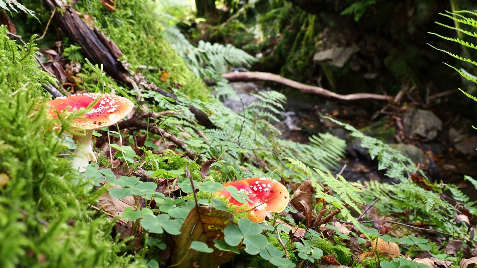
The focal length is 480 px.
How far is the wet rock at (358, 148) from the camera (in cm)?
201.2
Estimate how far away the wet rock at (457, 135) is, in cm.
201.1
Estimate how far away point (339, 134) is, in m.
2.21
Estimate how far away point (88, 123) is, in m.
0.52
